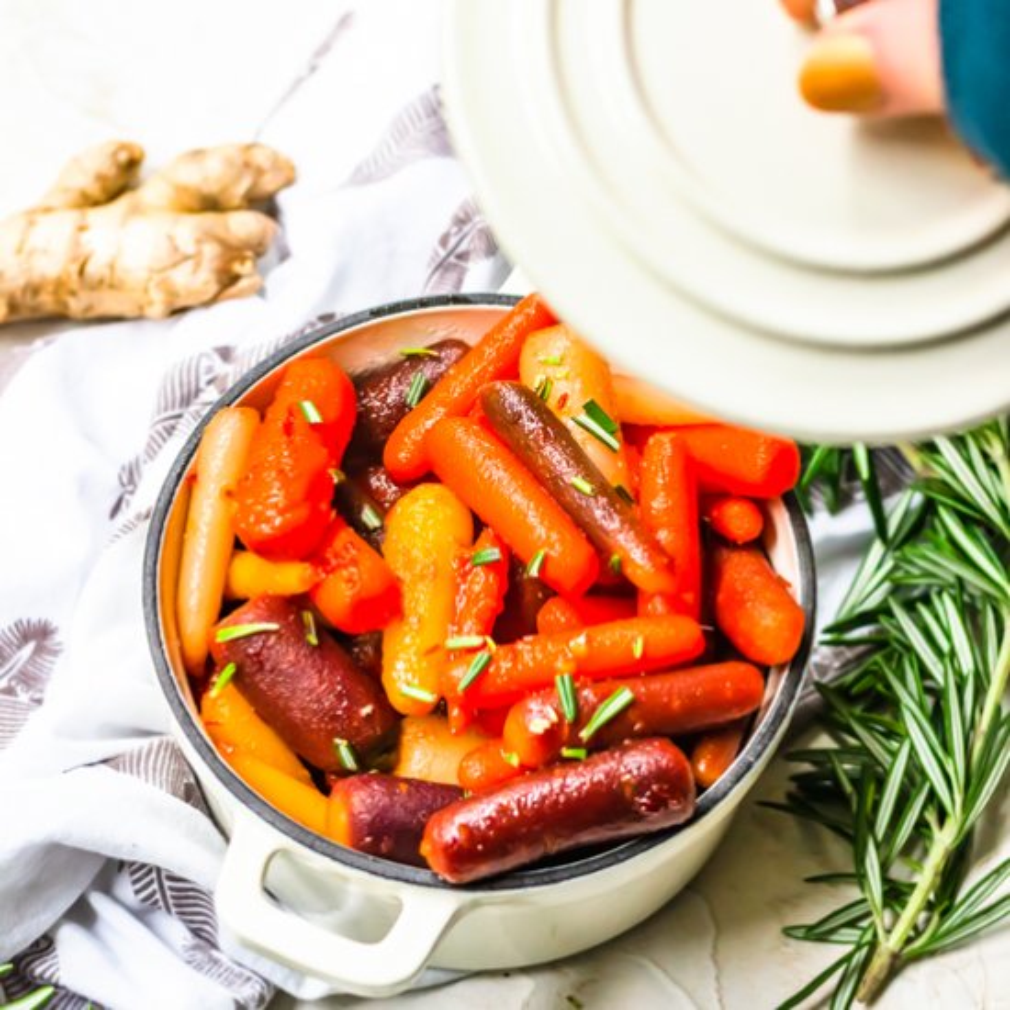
Input: Range to the orange carrot located at (577, 658) in m?
Output: 0.515
Input: Range to the chopped rosemary located at (245, 630) in m?
Output: 0.525
Input: Range to the pot handle located at (318, 939) in m?
Output: 0.500
Input: Range to the carrot in pot located at (210, 529) in m?
Output: 0.546
Input: Range to the spot at (933, 458) in m?
Output: 0.600
